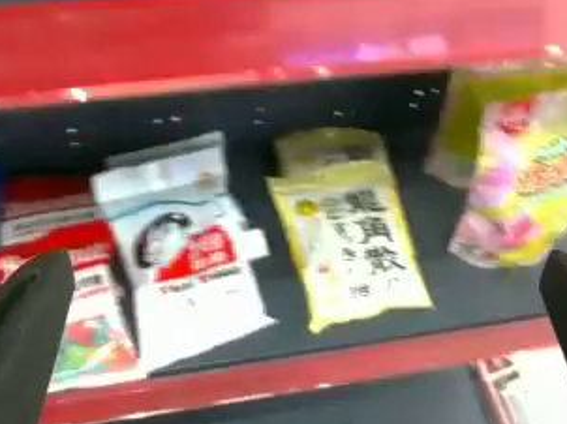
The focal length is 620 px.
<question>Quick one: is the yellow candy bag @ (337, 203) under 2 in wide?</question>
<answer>No</answer>
